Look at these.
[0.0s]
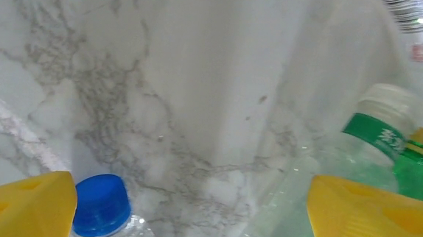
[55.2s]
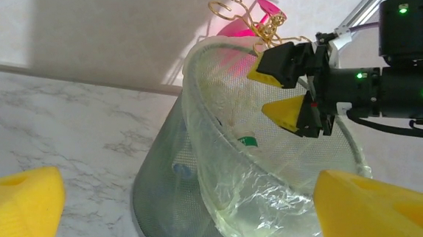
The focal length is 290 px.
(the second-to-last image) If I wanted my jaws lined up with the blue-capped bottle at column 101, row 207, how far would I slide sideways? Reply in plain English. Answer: To line the gripper up with the blue-capped bottle at column 101, row 207, it needs to move 4.2 cm to the left.
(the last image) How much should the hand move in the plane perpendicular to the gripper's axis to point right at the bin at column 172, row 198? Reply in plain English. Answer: To aim the arm at the bin at column 172, row 198, jog it 2.3 cm to the left and 23.9 cm down.
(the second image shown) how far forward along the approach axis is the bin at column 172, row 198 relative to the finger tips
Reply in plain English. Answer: The forward distance from the fingertips along the gripper's pointing direction to the bin at column 172, row 198 is 19.7 cm.
